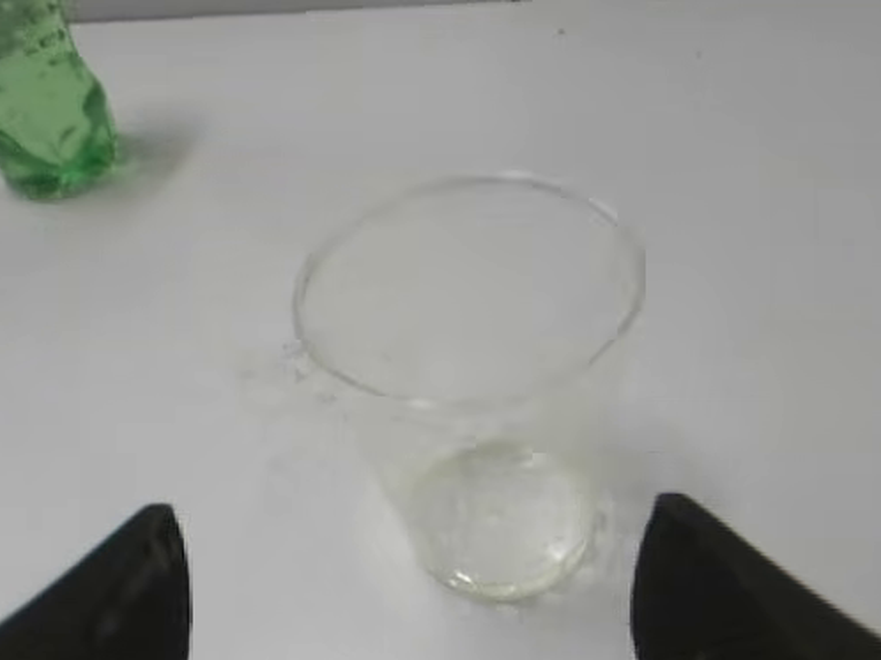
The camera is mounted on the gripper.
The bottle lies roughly 0.328 m from the fingertips.
